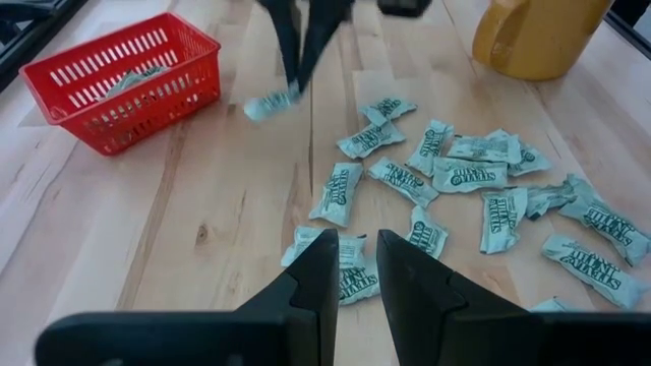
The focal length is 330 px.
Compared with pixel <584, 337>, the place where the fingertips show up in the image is higher.
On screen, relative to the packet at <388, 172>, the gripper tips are lower.
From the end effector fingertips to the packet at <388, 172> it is 0.160 m.
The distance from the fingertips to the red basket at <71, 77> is 0.363 m.
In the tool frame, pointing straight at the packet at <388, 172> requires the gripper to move down.
